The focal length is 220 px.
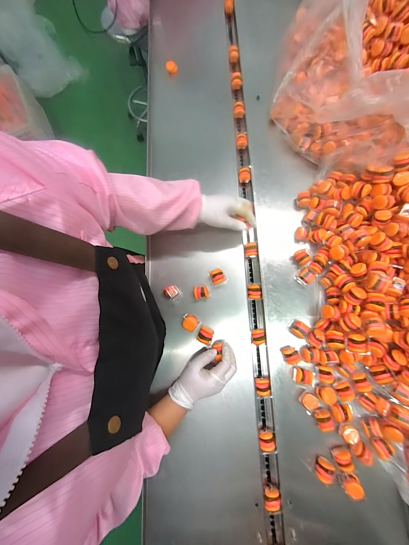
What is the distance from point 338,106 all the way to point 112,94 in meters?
1.55

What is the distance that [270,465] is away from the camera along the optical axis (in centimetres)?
46.2

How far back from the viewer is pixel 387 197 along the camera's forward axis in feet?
1.43

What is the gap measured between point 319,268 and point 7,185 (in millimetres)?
515

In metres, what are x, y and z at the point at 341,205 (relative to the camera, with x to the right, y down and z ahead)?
(0.309, -0.151, 0.491)

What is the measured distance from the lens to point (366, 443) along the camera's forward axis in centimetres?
41.3

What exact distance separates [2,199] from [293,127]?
0.61m

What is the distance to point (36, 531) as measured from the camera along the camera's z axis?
6.42 inches

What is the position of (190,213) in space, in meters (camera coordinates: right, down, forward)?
(-0.026, -0.115, 0.420)

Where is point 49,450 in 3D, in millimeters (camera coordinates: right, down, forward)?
(-132, 152, 185)

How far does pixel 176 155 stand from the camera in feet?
5.61

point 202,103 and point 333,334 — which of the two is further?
point 202,103

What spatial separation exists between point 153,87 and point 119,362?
4.879ft

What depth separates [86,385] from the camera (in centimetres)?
22.0

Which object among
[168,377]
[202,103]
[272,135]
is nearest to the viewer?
[168,377]

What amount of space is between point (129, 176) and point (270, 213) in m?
0.34

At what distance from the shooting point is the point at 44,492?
0.17 metres

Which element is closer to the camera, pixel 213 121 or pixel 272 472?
pixel 272 472

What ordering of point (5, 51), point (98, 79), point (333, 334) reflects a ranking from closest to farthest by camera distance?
point (333, 334)
point (98, 79)
point (5, 51)

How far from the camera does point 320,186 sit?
1.660 feet

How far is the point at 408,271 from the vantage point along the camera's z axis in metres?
0.40

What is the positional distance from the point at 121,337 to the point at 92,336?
1.42 inches

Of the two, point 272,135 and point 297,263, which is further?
point 272,135
